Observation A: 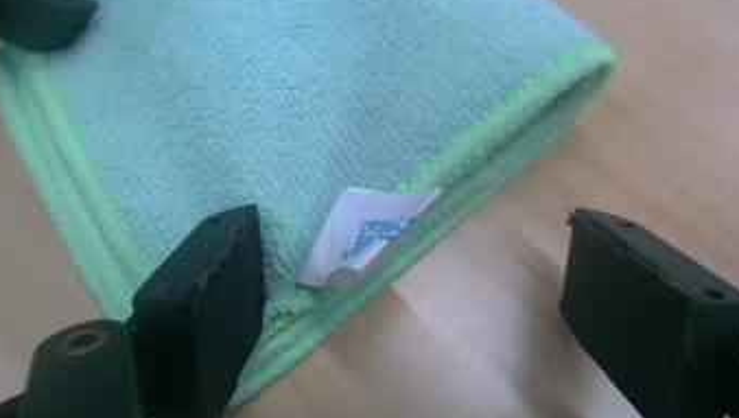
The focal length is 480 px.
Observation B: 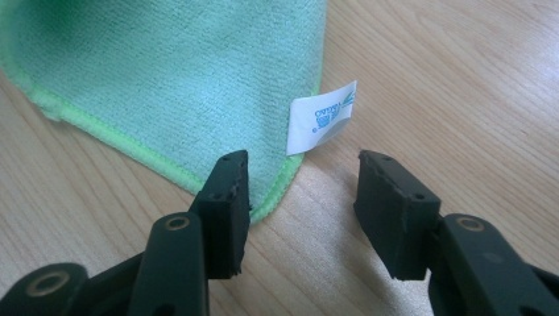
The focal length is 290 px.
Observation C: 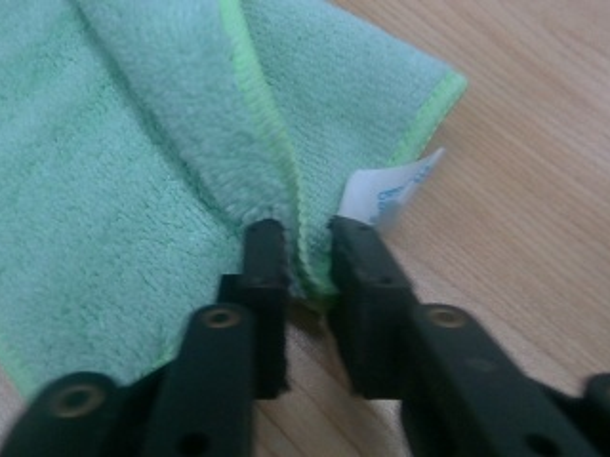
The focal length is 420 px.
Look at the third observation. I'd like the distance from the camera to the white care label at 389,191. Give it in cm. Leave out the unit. 10.8
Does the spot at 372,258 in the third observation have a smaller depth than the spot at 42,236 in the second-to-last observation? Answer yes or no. Yes.
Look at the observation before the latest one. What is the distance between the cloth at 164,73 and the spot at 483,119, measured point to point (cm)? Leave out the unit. 13.7
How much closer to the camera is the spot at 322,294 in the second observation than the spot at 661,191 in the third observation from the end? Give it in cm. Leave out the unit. 3.6
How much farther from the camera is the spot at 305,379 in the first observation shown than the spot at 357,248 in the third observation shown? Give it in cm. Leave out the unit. 2.0
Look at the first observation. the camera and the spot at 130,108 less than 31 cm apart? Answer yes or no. Yes.
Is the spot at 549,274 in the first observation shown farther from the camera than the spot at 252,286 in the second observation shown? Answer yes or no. Yes.
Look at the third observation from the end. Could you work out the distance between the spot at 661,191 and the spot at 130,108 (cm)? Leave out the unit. 15.1
